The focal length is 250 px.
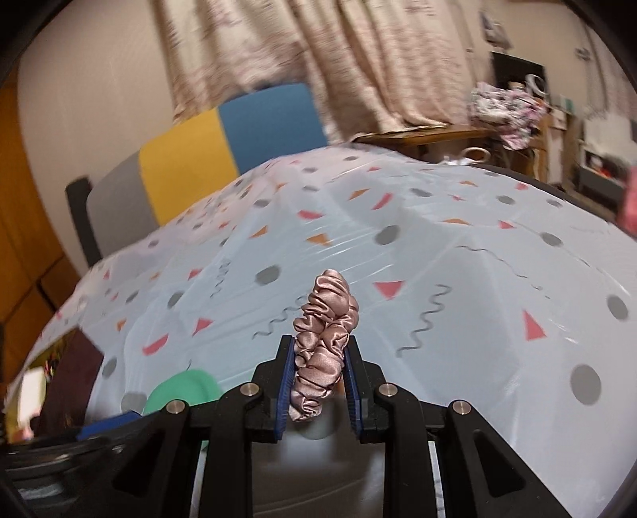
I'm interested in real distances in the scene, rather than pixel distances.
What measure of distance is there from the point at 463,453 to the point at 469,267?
17.9 cm

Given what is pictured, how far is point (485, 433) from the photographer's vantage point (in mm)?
50

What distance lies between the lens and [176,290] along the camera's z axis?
0.303 meters

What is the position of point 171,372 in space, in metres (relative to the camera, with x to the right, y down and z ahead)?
(-0.132, 0.086, 0.183)

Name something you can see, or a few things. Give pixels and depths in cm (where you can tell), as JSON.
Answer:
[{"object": "green holder", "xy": [183, 392]}, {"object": "dusty pink satin scrunchie", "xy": [322, 338], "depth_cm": 10.9}]

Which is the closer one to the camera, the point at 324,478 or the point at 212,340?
the point at 324,478

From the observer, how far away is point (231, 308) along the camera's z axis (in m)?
0.241

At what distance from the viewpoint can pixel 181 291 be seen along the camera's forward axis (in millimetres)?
299

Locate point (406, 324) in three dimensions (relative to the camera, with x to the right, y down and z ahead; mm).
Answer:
(65, 34, 167)

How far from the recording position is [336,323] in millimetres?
116

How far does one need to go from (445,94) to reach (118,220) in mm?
1722

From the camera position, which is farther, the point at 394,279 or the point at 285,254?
the point at 285,254

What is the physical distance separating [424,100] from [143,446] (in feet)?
4.512

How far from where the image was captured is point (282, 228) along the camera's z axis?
35.0 cm

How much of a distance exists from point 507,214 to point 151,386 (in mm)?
448

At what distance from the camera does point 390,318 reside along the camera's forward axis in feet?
0.582

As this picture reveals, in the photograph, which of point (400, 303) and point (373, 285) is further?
point (373, 285)

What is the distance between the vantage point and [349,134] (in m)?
1.032
